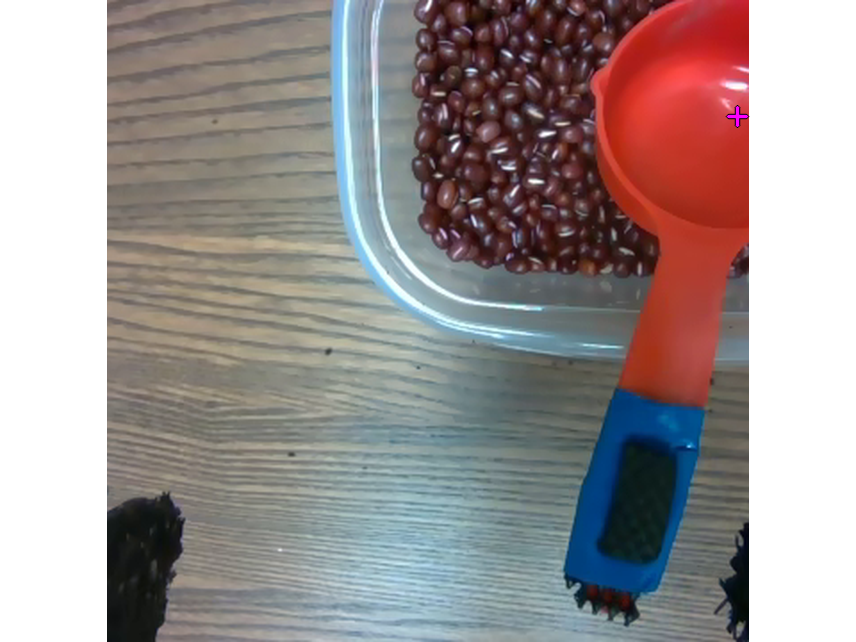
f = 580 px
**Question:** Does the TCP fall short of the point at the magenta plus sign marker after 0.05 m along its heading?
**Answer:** Yes.

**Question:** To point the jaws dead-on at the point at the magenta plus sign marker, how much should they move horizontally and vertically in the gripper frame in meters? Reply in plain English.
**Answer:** Shift it 0.073 m right and 0.056 m up.

